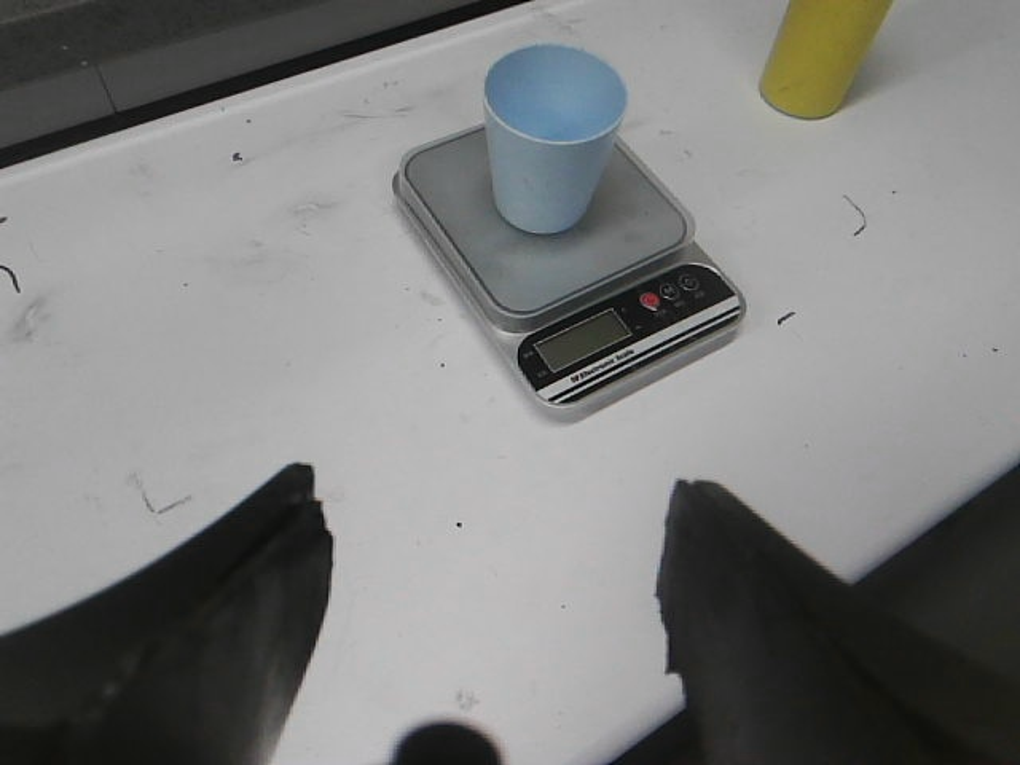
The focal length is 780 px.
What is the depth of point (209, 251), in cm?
48.7
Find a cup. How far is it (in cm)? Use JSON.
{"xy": [553, 96], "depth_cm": 43.3}
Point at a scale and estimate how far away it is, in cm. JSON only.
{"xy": [600, 306], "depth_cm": 45.4}
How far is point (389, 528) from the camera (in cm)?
39.5
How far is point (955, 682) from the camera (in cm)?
6.9
